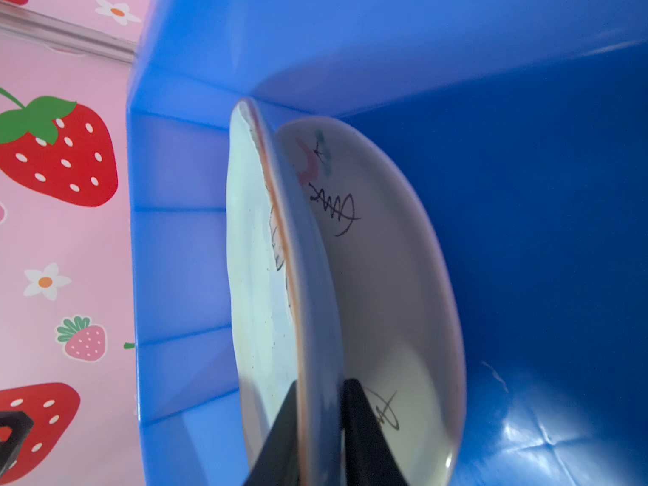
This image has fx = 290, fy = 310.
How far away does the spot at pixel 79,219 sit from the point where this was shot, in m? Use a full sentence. In this image, the depth of the spot at pixel 79,219 is roughly 0.544 m.
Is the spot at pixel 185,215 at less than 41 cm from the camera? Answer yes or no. Yes.
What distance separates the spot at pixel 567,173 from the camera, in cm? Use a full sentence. The distance between the lens and the spot at pixel 567,173 is 8.1 cm.
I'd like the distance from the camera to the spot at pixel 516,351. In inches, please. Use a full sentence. In this image, the depth of the spot at pixel 516,351 is roughly 3.8 in.
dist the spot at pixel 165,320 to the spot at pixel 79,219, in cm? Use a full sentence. Measured point to point, the spot at pixel 165,320 and the spot at pixel 79,219 are 47.9 cm apart.
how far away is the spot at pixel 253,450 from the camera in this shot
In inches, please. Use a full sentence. The estimated depth of the spot at pixel 253,450 from the camera is 7.5 in.
